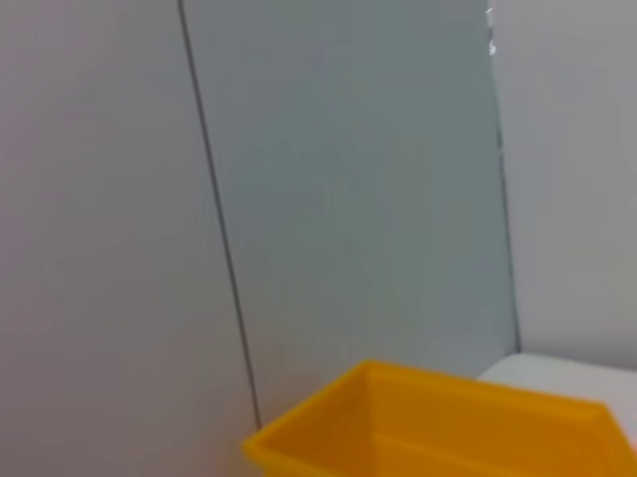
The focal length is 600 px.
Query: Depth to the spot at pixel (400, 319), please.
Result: 59.8 cm
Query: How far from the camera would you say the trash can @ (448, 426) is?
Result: 45.1 cm
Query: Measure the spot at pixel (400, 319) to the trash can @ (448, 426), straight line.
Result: 15.9 cm
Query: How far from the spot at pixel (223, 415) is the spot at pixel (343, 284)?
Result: 15.6 cm
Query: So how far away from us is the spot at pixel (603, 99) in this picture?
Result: 65.0 cm
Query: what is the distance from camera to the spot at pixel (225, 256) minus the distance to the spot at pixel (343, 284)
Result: -9.1 cm
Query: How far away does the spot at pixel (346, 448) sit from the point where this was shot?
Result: 47.2 cm
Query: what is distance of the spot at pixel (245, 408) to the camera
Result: 46.6 cm
